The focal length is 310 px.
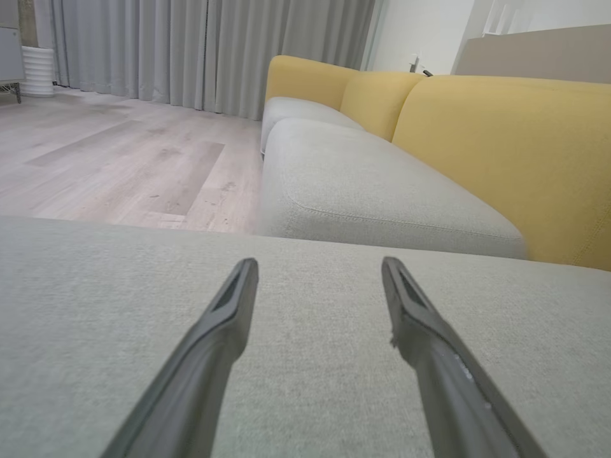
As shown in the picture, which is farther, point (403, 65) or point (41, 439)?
point (403, 65)

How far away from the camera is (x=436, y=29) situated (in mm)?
1827

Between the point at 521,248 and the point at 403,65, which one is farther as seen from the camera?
the point at 403,65

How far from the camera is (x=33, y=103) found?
2.287 metres

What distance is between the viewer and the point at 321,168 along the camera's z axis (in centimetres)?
69.2

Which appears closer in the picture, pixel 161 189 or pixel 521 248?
pixel 521 248

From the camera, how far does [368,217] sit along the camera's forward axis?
561mm

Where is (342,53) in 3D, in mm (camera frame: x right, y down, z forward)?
(387, -1822, 3248)

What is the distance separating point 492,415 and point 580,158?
779mm

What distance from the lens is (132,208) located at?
112.5 cm

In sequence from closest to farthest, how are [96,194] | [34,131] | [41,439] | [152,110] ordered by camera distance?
[41,439]
[96,194]
[34,131]
[152,110]

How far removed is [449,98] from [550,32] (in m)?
0.432

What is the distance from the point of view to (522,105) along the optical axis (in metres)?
0.774

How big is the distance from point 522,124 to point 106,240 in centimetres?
90.9

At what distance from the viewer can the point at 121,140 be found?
1.841 m

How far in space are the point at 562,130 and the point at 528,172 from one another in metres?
0.109

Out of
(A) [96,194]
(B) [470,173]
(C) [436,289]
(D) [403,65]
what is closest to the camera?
(C) [436,289]

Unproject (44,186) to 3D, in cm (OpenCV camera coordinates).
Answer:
(-96.4, -15.9, 115.7)

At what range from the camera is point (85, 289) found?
213mm

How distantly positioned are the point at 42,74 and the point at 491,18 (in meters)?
3.108

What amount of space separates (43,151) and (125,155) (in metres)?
0.341

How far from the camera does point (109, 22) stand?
9.667 ft

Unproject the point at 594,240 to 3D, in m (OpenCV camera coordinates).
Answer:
(0.569, 0.022, 0.571)
